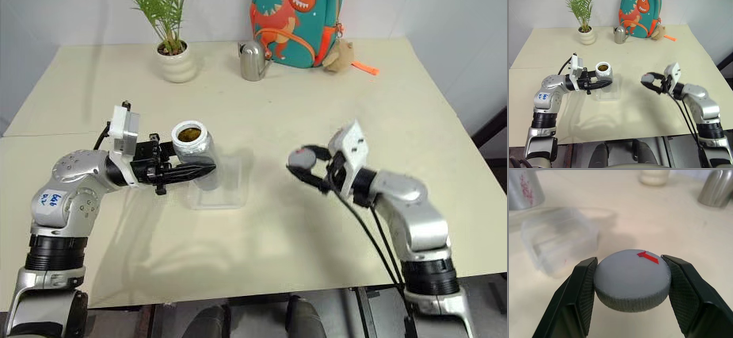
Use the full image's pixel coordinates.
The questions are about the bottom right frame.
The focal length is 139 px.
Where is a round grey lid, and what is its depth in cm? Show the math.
Location: (632, 279)
Opposite edges: (593, 280), (671, 280)
Span in the image = 671 - 593 = 78 px
Real span ≈ 4.4 cm
Distance from the camera = focal length × real span / span in the image = 139 × 4.4 / 78 = 7.8 cm
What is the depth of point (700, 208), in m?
0.43
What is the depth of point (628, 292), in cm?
7.1
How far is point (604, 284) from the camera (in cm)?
7.8
